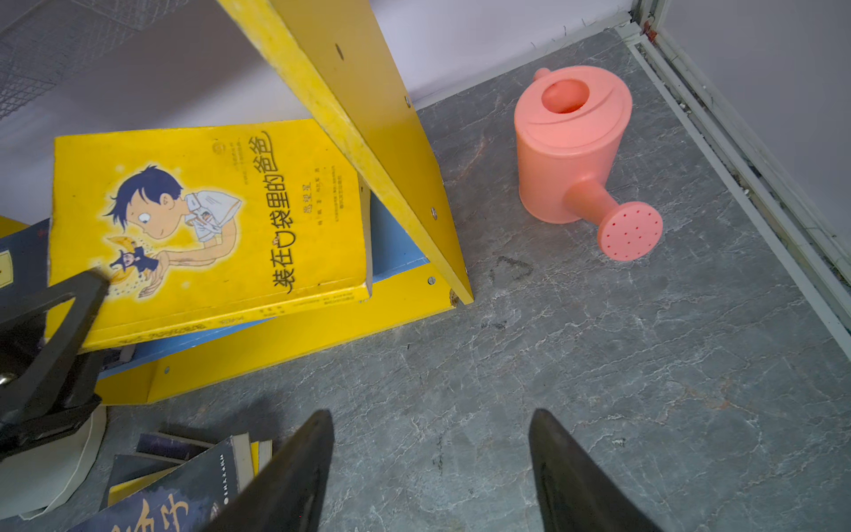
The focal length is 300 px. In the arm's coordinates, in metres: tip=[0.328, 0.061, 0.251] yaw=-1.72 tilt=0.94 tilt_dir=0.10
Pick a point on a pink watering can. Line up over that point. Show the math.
Pink watering can: at (571, 143)
Going straight down, the gripper lands at: (503, 410)
Offset right in the image: about 0.088 m
Offset up in the image: about 0.191 m
Image right, in the arm's axes = (cos(yaw), sin(yaw)) = (cos(-1.72), sin(-1.72)) = (-0.149, -0.989)
Image up, in the arm's axes = (-sin(yaw), cos(yaw)) = (0.989, -0.149)
Move = offset right * image right + offset up * image up = 0.088 * (-0.149, -0.989) + 0.191 * (0.989, -0.149) = (0.176, -0.115) m
New position = tip + move = (0.328, 0.061) + (0.176, -0.115) = (0.504, -0.054) m
Length of the move = sqrt(0.176^2 + (-0.115)^2) = 0.210 m
Already lined up (within 0.02 m)? 0.210 >= 0.02, so no
